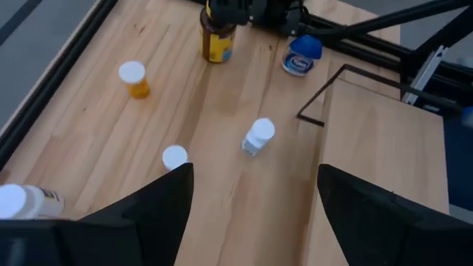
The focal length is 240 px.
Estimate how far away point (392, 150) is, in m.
0.361
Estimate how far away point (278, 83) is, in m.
0.550
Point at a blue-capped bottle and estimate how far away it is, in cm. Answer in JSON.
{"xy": [303, 55], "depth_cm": 49.7}
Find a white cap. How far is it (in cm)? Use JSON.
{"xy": [131, 72], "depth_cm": 42.5}
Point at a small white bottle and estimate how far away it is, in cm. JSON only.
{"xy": [260, 134], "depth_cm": 40.5}
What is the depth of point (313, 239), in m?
0.294
